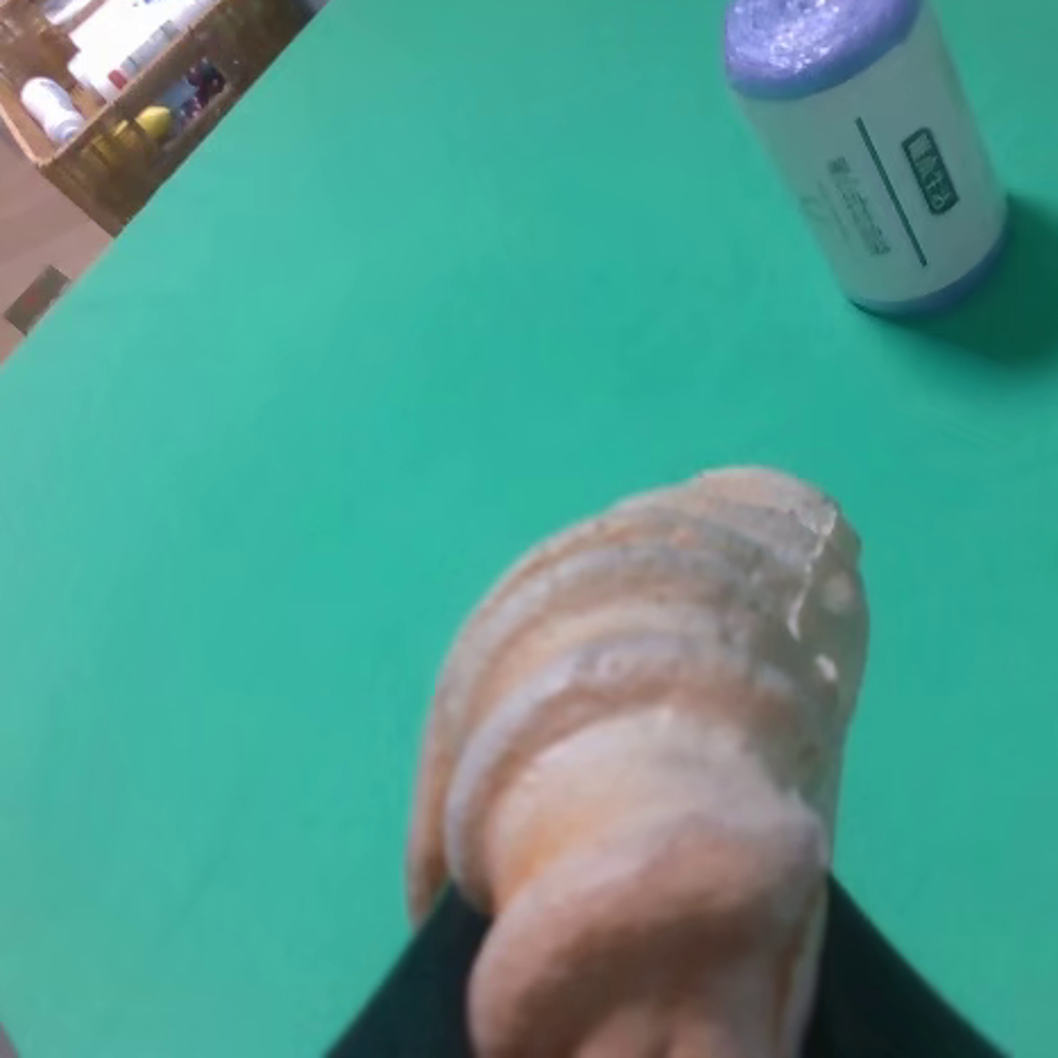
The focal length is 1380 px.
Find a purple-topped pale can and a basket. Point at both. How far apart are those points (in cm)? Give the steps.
Purple-topped pale can: pixel (875, 141), depth ≈ 43.4 cm
Basket: pixel (130, 62), depth ≈ 138.4 cm
Gap in the image plane ≈ 63.6 cm
Depth gap = 138.4 − 43.4 = 95.0 cm
Distance = √(gap in the image plane² + depth gap²) = √(63.6² + 95.0²) = 114.3 cm
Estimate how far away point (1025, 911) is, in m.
0.38
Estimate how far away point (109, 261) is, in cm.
76.2
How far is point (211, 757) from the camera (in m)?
0.54
